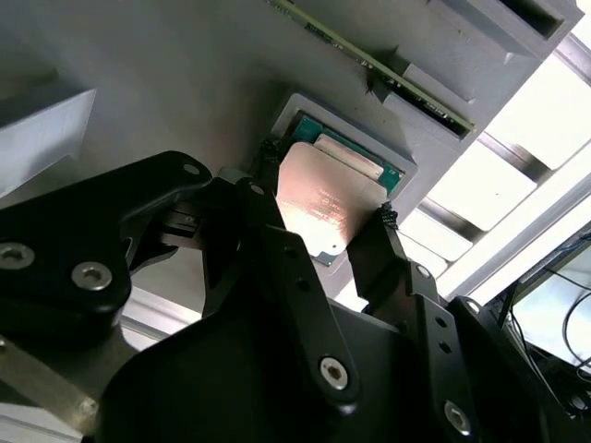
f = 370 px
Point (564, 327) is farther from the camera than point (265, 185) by 108.3 centimeters.
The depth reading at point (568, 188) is 16.8 centimeters.
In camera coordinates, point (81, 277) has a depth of 6.3 centimeters.
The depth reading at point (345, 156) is 13.9 centimeters.
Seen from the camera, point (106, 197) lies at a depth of 8.5 centimeters.
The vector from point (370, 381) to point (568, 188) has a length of 15.5 centimeters.
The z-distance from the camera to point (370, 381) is 7.1 centimeters.
